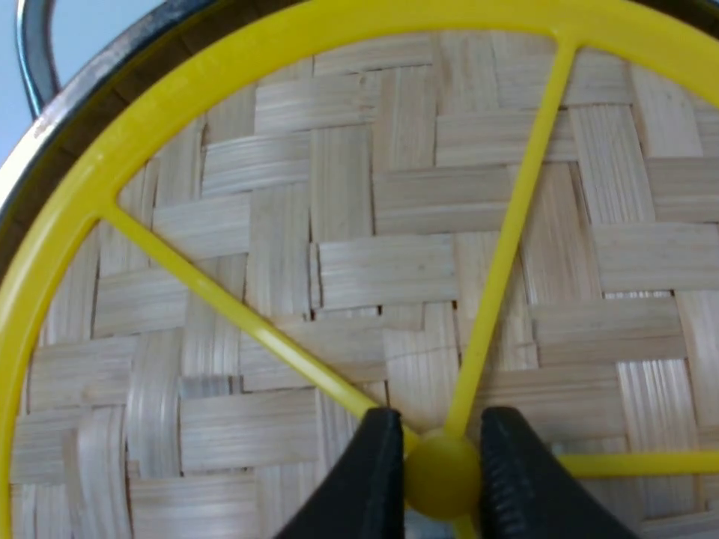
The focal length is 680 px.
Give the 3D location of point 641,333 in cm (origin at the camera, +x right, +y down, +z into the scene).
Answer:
(5.3, 1.2, 12.4)

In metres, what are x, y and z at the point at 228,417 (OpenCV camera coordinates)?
(-0.025, 0.028, 0.131)

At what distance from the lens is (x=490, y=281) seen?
130 mm

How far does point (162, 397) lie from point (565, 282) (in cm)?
8.1

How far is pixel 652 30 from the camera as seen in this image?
0.14m

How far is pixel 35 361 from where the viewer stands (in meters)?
0.15

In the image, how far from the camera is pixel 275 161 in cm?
14.7

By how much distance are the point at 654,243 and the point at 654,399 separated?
3.0cm

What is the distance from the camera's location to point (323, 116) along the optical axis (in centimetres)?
14.8

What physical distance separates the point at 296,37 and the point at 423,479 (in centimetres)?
10.0

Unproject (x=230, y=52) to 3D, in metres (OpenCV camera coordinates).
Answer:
(-0.028, -0.048, 0.156)

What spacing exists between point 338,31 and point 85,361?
88 millimetres

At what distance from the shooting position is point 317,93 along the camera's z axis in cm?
15.1

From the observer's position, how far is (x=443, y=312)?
131 millimetres

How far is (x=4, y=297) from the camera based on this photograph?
0.15m

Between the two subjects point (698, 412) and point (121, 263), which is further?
point (121, 263)

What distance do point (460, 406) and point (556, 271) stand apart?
0.107 feet

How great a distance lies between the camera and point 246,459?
0.422 feet
